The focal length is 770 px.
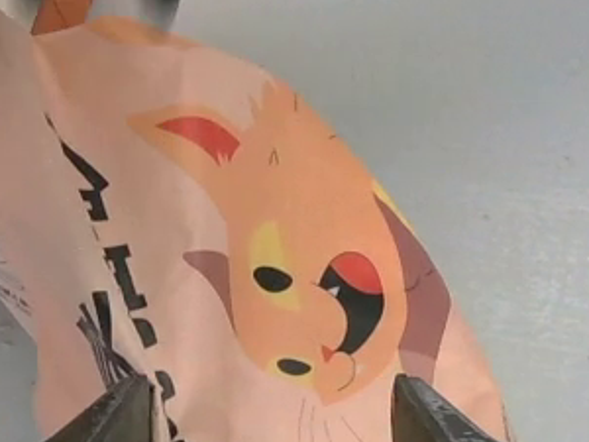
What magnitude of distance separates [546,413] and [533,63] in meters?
0.15

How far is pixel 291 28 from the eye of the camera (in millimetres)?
366

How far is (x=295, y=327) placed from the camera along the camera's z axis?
19.8 centimetres

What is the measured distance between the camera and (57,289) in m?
0.16

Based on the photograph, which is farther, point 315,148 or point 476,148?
point 476,148

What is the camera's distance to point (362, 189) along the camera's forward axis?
0.23 metres

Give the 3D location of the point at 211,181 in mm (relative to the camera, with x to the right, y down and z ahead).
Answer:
(-20, -10, 192)

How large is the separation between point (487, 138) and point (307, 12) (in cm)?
10.4

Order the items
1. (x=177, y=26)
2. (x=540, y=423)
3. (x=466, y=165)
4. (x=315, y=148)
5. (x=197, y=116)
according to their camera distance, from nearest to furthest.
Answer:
(x=197, y=116) < (x=315, y=148) < (x=540, y=423) < (x=466, y=165) < (x=177, y=26)

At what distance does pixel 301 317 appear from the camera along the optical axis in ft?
0.65

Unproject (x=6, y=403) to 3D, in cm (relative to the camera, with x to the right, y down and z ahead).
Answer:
(-12.5, 7.9, 32.6)

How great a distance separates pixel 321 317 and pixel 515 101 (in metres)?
0.18

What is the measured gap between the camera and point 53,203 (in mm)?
162

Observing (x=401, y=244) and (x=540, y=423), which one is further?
(x=540, y=423)

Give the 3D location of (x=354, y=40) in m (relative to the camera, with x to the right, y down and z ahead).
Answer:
(0.028, -0.082, 0.360)

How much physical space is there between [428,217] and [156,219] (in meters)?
0.17

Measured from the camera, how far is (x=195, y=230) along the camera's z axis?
7.24 inches

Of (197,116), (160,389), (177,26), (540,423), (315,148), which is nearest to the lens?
(160,389)

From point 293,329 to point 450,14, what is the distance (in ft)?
0.70

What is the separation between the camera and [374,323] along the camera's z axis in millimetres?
208

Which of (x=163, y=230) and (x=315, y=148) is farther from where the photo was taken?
(x=315, y=148)

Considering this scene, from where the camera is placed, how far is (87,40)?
7.61 inches

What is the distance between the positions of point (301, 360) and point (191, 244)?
4.2 centimetres
